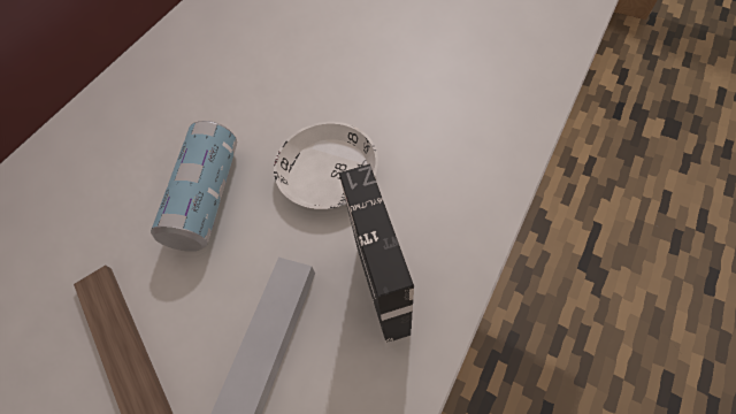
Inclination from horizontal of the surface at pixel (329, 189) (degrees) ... 0
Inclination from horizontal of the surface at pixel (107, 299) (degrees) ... 0
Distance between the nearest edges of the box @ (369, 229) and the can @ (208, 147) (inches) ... 5.8
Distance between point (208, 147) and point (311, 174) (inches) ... 4.3
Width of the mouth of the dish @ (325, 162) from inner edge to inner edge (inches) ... 4.2
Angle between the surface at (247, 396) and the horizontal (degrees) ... 0
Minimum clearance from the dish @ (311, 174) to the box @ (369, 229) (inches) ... 1.7
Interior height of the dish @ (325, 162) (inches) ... 0.7
